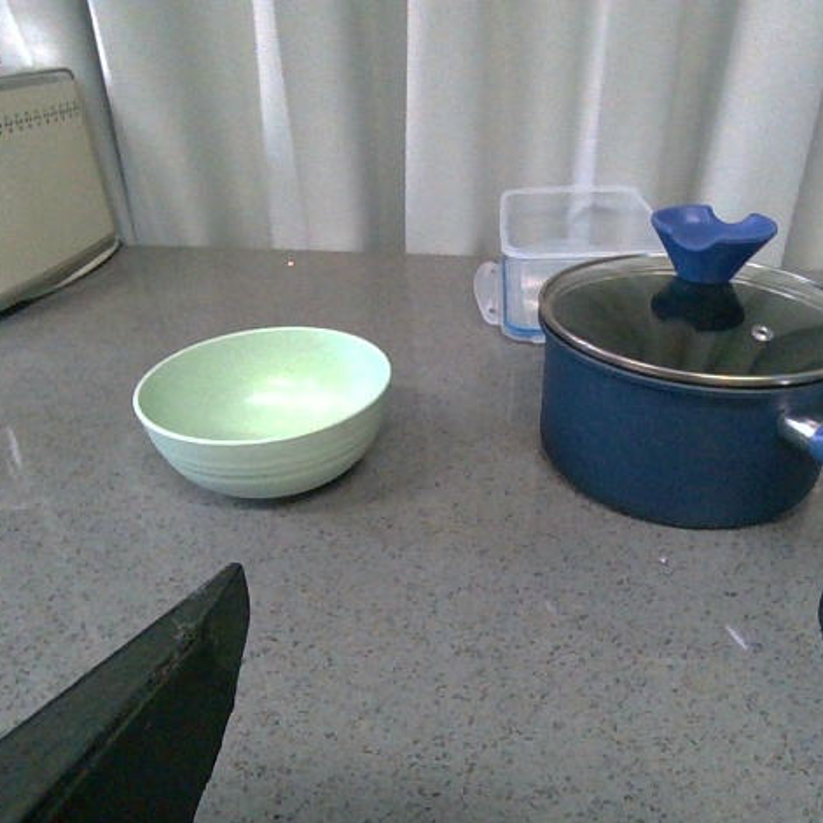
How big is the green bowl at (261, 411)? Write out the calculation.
Actual size ≈ 12.0 cm
Edge pixels: (135, 413), (383, 413)
Size in pixels = 383 - 135 = 248 px
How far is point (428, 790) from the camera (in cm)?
22.6
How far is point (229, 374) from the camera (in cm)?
41.0
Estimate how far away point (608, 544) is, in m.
0.331
